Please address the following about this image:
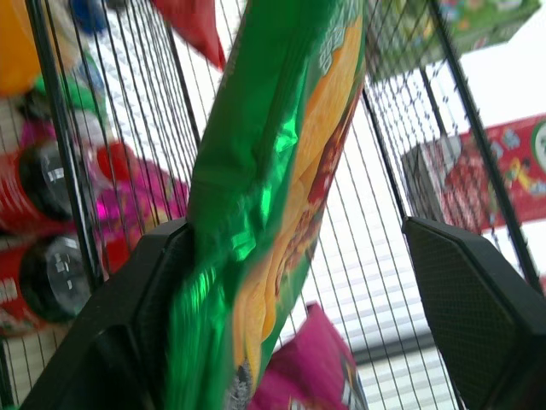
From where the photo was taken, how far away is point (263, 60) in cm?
6.6

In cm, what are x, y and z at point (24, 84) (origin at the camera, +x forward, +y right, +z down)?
(26.5, -19.7, -9.6)

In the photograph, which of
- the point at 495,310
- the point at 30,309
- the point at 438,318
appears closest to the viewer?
the point at 495,310

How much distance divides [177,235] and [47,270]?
18.9cm

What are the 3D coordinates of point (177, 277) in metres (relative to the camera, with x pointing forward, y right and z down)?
(0.069, -0.019, 0.015)

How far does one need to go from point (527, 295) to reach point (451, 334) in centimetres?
2.2

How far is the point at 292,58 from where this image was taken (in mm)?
64

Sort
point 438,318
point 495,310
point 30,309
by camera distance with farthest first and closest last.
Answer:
point 30,309 → point 438,318 → point 495,310

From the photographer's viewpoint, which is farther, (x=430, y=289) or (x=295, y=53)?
(x=430, y=289)

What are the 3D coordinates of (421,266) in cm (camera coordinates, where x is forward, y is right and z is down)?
(9.5, 4.3, 1.7)

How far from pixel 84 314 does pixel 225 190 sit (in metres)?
0.03

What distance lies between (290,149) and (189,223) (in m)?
0.03

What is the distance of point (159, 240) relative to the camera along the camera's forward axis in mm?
71

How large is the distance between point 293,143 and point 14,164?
0.24 m

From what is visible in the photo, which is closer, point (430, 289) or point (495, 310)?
point (495, 310)

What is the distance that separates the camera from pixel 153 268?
64mm

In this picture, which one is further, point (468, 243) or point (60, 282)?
point (60, 282)

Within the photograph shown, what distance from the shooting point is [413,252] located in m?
0.10

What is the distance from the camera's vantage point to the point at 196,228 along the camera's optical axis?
0.230 ft

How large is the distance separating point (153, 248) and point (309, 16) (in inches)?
2.20

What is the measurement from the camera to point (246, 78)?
0.07 m

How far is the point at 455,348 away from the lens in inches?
3.00

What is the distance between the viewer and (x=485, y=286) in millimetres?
65
